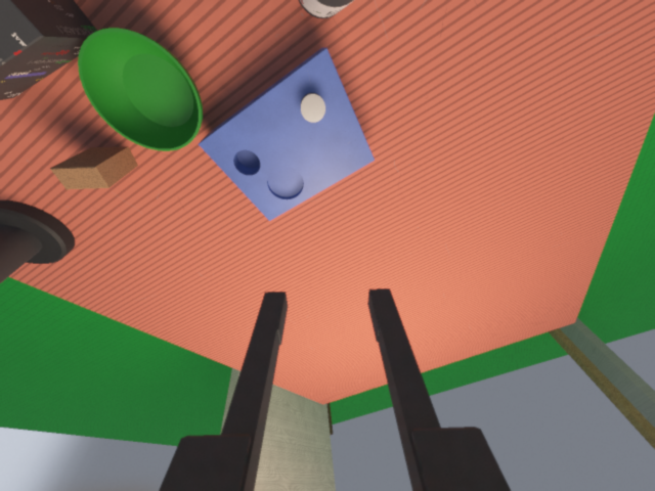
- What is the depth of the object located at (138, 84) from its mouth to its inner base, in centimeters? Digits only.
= 3
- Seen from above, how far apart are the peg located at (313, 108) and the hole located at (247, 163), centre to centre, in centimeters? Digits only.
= 9
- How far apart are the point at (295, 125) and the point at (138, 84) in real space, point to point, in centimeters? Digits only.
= 15
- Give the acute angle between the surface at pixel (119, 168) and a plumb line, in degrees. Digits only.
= 0
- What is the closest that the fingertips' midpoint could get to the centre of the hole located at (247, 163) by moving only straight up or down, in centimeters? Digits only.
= 7
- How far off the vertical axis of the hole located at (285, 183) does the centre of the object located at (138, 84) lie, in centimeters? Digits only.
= 14
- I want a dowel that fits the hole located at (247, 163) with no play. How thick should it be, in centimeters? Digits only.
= 3
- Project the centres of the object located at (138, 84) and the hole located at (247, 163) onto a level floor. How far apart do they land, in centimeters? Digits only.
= 9
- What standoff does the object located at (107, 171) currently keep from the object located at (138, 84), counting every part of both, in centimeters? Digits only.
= 3
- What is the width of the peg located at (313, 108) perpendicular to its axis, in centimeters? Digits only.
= 2
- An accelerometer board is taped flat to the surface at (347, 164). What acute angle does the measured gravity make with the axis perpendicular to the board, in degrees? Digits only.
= 0
